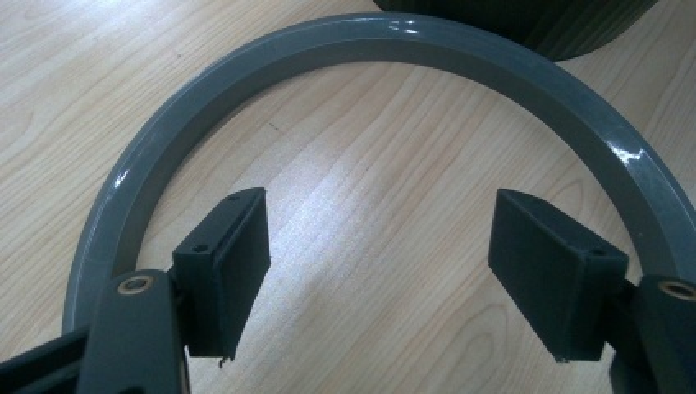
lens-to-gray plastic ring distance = 15.6 cm
